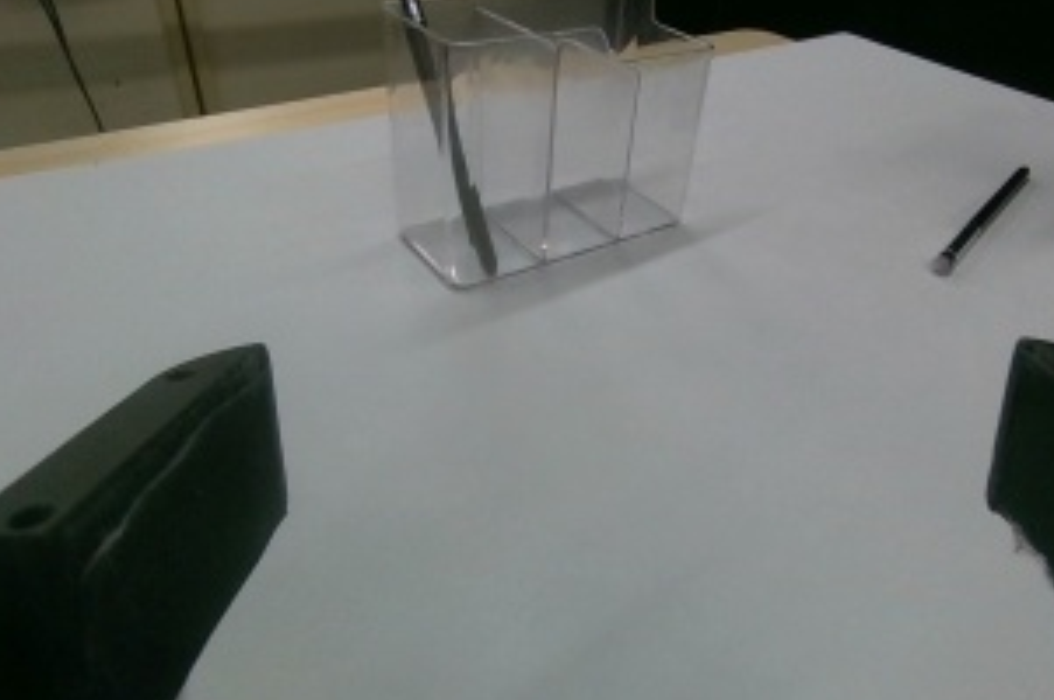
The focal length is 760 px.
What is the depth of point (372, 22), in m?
1.563
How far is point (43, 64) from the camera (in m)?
1.222
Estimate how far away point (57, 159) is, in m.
0.436
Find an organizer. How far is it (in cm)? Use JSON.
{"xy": [548, 85], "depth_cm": 28.1}
